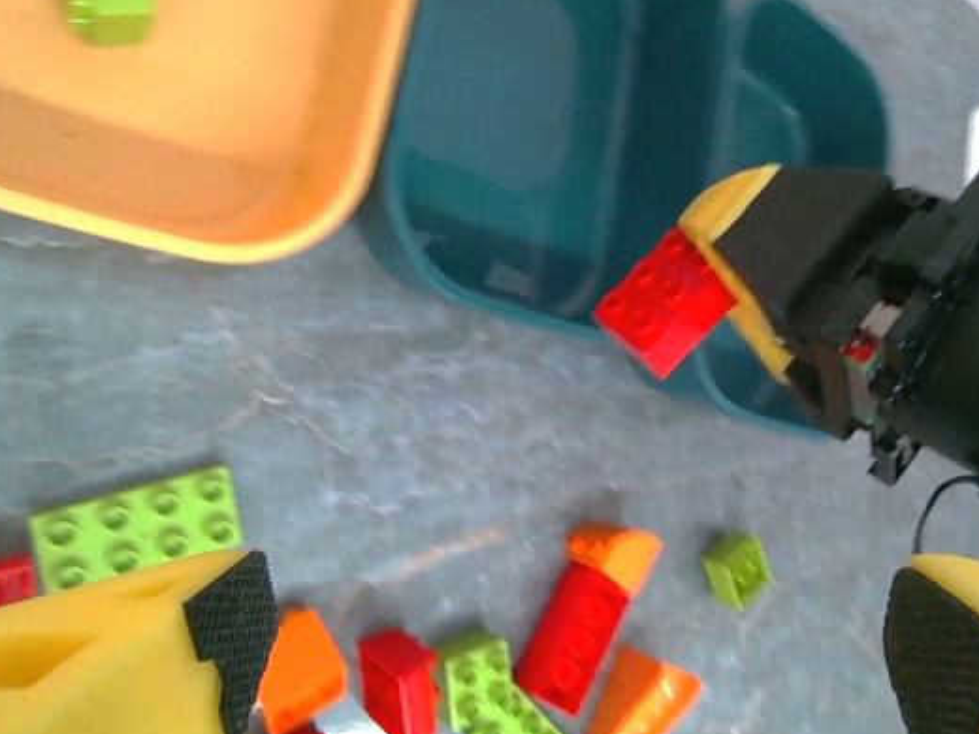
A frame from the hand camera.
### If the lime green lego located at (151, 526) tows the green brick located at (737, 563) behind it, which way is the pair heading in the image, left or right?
Left

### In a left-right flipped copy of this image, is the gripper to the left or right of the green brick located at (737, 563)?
Right

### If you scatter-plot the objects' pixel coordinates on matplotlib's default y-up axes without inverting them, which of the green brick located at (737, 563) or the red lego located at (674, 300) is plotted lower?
The red lego

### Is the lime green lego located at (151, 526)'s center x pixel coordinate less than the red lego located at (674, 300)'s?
Yes

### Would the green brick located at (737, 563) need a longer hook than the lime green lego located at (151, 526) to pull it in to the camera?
Yes

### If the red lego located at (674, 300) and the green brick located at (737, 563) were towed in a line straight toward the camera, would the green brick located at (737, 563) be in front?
No

